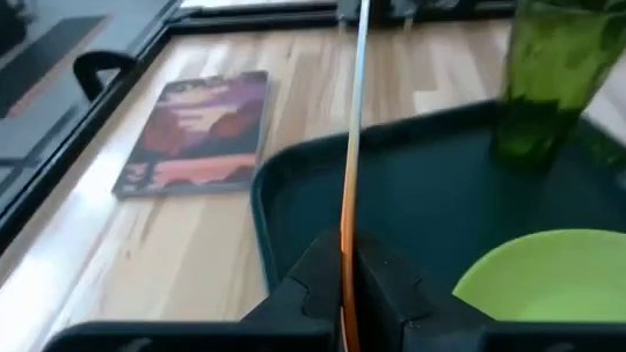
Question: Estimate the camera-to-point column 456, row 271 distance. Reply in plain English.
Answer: The distance between the lens and point column 456, row 271 is 300 mm.

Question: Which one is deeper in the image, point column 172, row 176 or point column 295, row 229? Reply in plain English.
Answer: Comparing point column 172, row 176 and point column 295, row 229, the more distant object is point column 172, row 176.

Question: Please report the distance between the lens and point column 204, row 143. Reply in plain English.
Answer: Measured from the camera, point column 204, row 143 is 442 mm away.

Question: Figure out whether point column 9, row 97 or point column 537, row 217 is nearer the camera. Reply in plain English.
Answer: In this photo, of point column 537, row 217 and point column 9, row 97, the one closer to the camera is point column 537, row 217.

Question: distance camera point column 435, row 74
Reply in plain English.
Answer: The distance between the lens and point column 435, row 74 is 510 mm.

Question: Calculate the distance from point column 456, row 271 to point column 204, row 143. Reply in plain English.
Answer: Measured in 3D, the distance from point column 456, row 271 to point column 204, row 143 is 304 mm.

